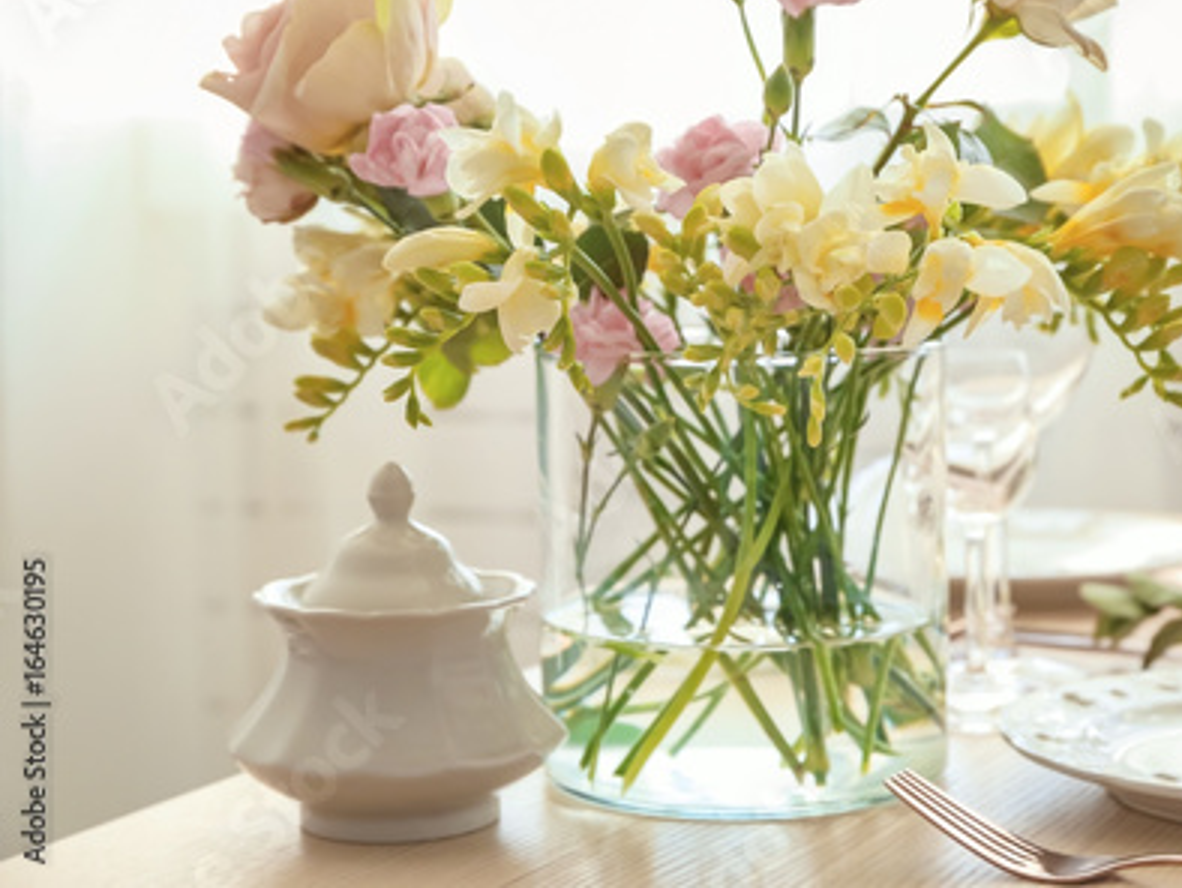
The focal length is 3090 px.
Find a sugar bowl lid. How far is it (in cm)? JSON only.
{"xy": [394, 559], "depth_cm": 108.0}
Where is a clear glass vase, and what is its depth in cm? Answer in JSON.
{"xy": [742, 583], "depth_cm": 108.0}
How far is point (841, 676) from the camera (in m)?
1.11
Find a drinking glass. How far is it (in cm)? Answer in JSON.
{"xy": [982, 523], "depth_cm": 130.4}
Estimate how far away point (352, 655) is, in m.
1.07
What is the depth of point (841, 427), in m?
1.11
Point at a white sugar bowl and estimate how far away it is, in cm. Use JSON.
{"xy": [394, 688], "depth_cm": 106.8}
